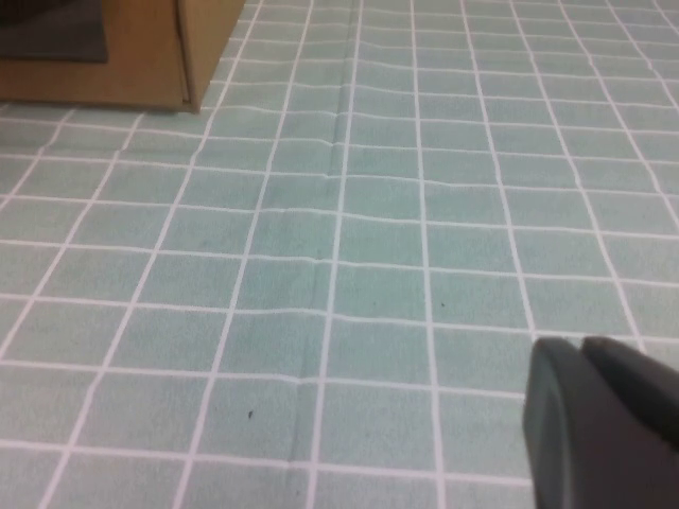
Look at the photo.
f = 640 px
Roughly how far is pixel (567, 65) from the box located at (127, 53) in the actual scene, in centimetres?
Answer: ~34.1 centimetres
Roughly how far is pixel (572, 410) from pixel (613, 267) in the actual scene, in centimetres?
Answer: ~27.7 centimetres
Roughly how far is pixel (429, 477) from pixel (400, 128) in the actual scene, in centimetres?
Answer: ~26.3 centimetres
